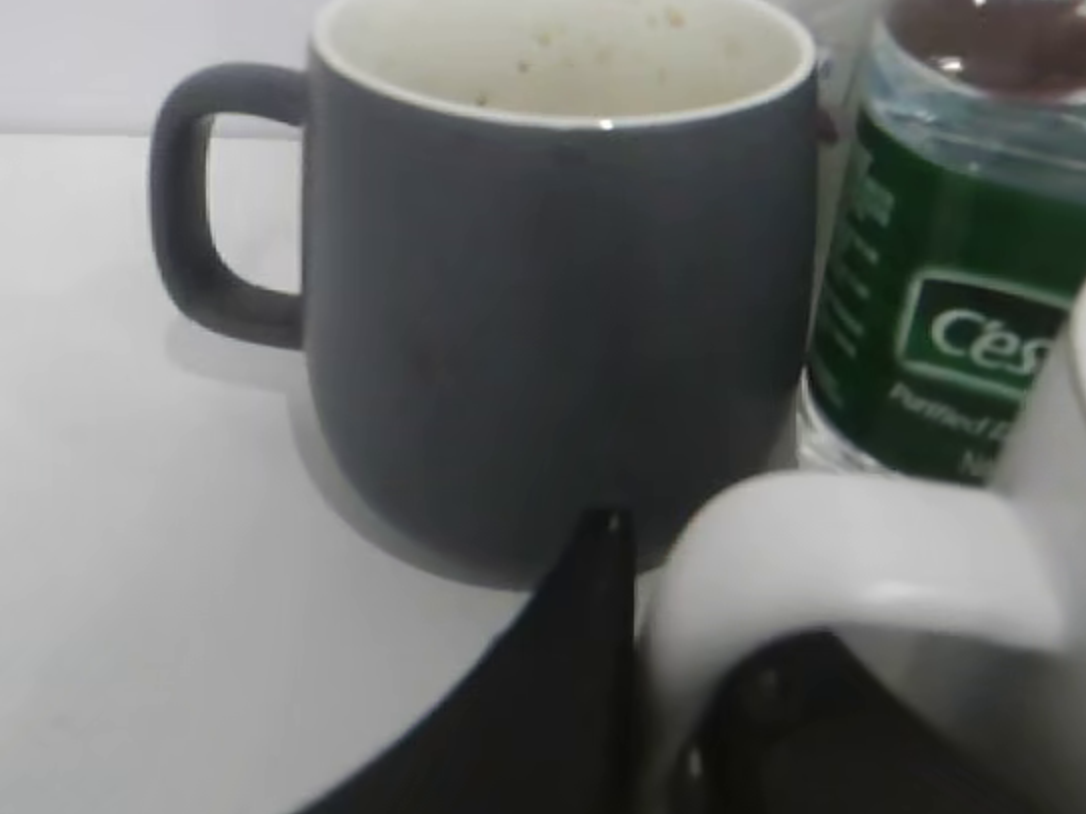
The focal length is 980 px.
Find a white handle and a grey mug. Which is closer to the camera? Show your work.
White handle: pixel (861, 559), depth ≈ 7.6 cm
Grey mug: pixel (543, 269), depth ≈ 12.9 cm
Depths: 7.6 < 12.9
Answer: white handle
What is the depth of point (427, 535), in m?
0.159
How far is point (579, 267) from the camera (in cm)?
12.9
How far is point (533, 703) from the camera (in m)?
0.076
